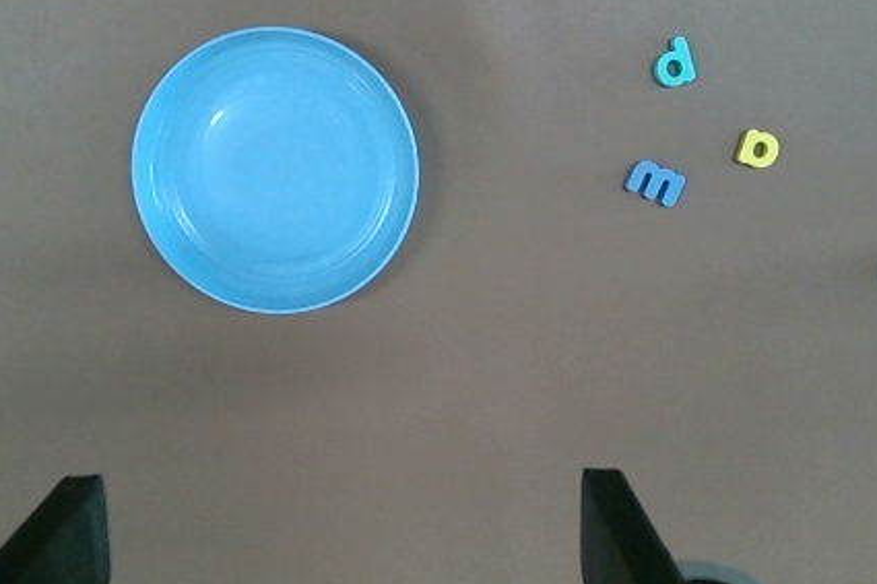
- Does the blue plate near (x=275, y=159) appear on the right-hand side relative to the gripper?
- No
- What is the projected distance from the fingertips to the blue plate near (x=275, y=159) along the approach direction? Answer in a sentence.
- That'd be 40.6 centimeters.
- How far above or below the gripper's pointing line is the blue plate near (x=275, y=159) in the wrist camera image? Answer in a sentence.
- Move 4.4 centimeters up.
